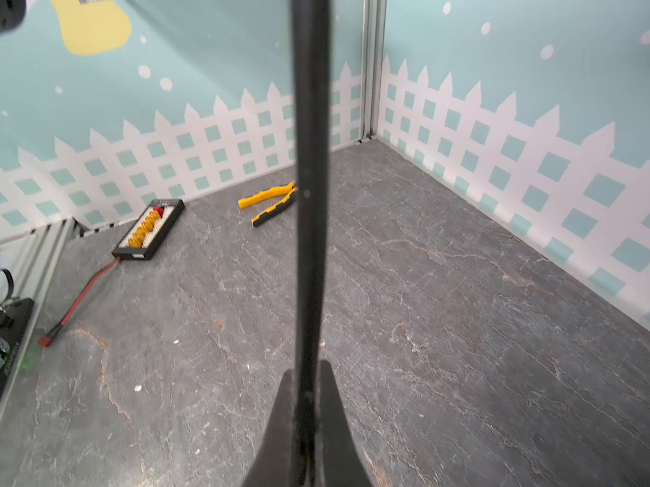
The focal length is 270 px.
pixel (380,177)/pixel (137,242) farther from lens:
pixel (380,177)
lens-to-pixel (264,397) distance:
29.9 centimeters
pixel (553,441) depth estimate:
27.2 centimeters
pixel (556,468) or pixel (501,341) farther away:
pixel (501,341)
